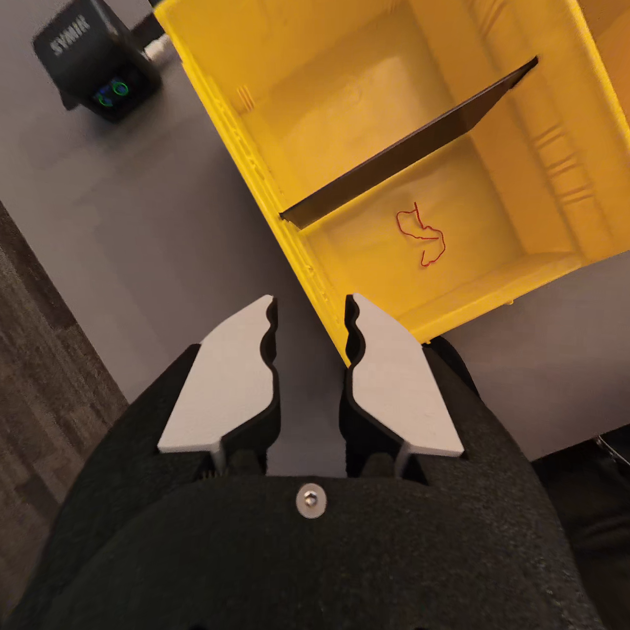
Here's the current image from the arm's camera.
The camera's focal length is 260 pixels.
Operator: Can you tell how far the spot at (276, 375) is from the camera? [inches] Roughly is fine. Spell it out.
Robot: Three inches
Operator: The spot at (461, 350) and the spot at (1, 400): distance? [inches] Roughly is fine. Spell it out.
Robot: Seventy-six inches
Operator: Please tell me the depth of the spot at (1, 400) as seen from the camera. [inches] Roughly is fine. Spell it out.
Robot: Forty-nine inches
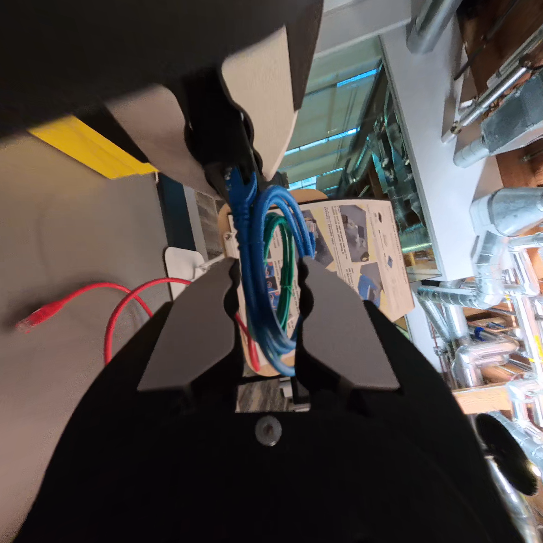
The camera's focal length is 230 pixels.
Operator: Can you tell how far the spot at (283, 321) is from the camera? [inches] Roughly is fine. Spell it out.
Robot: Six inches
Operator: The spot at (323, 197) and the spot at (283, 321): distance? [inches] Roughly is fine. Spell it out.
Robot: Fifteen inches
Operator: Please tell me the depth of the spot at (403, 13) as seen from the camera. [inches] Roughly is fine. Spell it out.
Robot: Ninety-seven inches
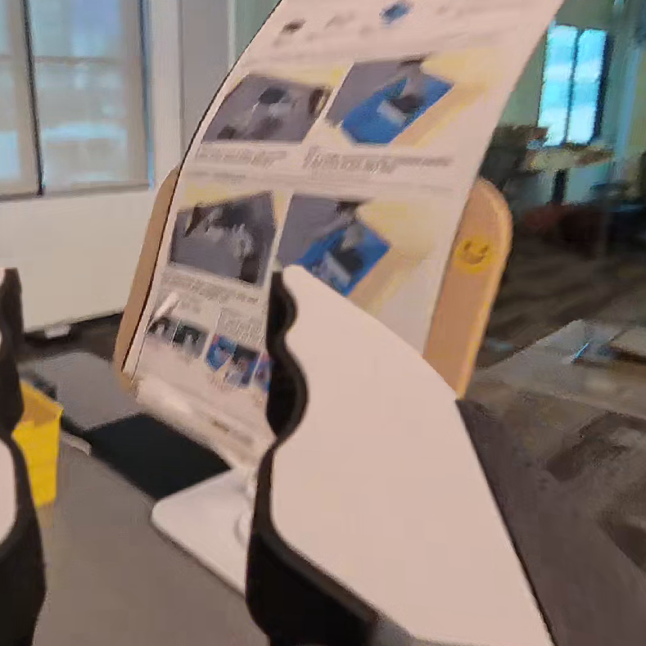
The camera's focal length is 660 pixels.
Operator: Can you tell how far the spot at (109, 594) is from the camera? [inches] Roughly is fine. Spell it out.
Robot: Twenty-one inches
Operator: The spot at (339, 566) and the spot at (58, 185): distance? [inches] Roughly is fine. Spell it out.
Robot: One hundred forty-three inches
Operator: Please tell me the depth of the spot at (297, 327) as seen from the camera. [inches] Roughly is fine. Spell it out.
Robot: Four inches
